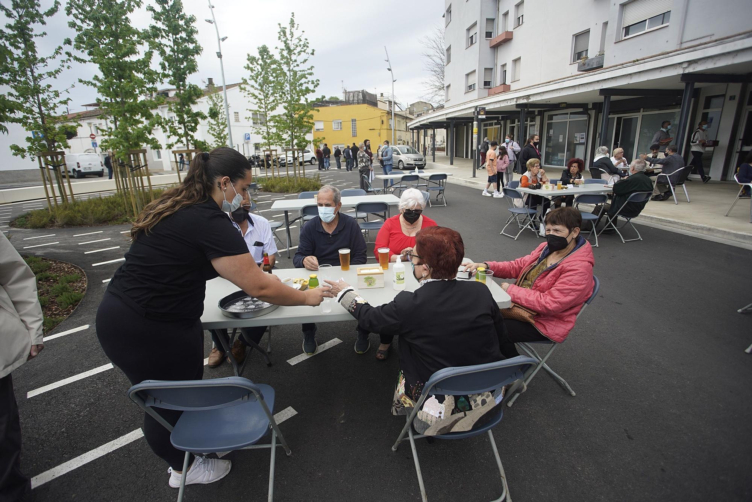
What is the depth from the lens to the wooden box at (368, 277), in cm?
263.1
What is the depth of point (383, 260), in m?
2.799
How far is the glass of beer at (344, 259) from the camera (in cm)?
274.8
